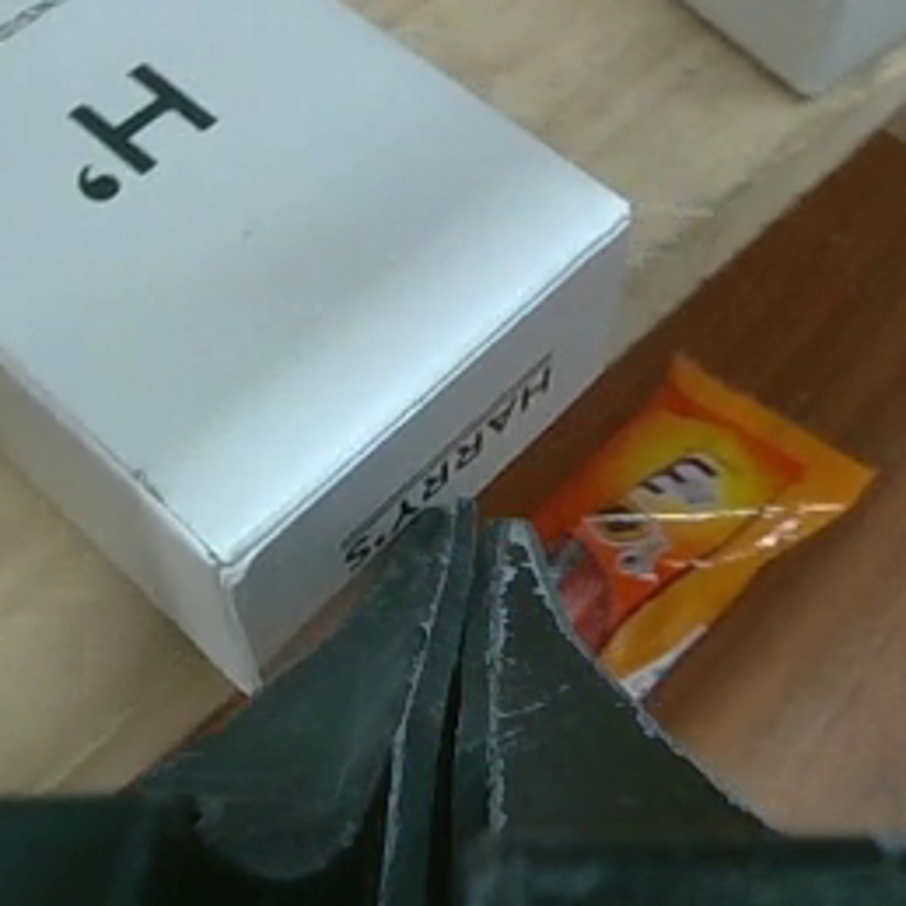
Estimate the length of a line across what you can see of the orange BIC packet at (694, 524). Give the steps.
True size ≈ 5.3 cm
Edge pixels: (612, 442), (748, 578)
Apparent size = √((748 - 612)² + (578 - 442)²) = 192 px
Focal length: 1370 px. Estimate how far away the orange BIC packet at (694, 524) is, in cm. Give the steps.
Depth = focal length · true size / apparent size = 1370 · 5.3 / 192 = 37.8 cm
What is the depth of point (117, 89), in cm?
14.2
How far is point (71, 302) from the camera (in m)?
0.127
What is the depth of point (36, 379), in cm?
12.2
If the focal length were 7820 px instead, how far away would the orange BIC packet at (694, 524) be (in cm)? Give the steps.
Depth = focal length · true size / apparent size = 7820 · 5.3 / 192 = 215.9 cm
